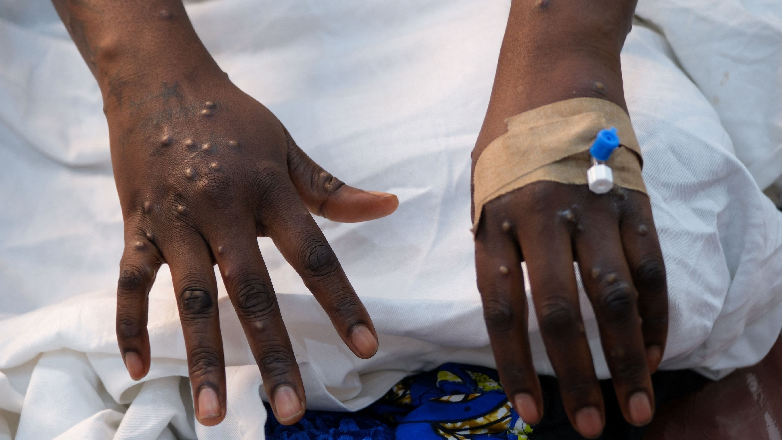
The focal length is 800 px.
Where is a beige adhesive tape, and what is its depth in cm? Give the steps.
Pixel: (555, 149)
Opposite edges: (475, 171), (632, 129)
Span in the image = sqrt((632 - 475)^2 + (171 - 129)^2) = 163 px
Real span: about 8.0 cm
Depth = focal length * real span / span in the image = 800 * 8.0 / 163 = 39.3 cm
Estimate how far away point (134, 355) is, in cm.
40.9
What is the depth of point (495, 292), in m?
0.382
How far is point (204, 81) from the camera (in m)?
0.481
